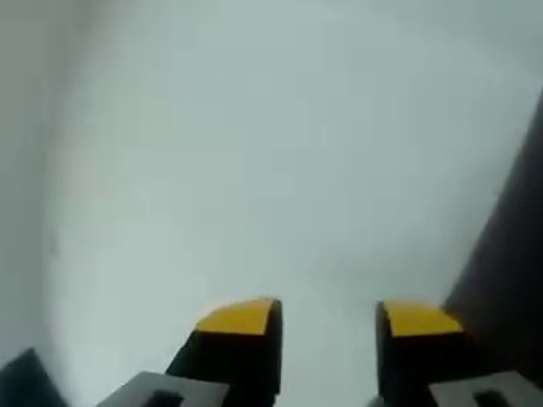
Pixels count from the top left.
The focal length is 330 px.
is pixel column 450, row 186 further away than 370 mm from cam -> Yes.
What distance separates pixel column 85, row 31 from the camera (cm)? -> Somewhere near 114.4 cm.
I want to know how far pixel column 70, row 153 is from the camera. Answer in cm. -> Around 121.6 cm.
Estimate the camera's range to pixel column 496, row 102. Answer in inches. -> 18.4 in, roughly.
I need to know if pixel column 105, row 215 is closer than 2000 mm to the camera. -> Yes.
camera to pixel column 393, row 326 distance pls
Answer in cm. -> Looks like 9.2 cm.
